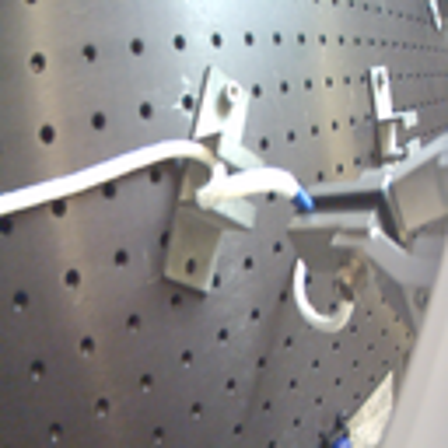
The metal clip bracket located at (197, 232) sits 0.191m from the camera.
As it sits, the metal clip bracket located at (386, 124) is 0.027m tall.
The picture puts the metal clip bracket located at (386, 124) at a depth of 0.299m.
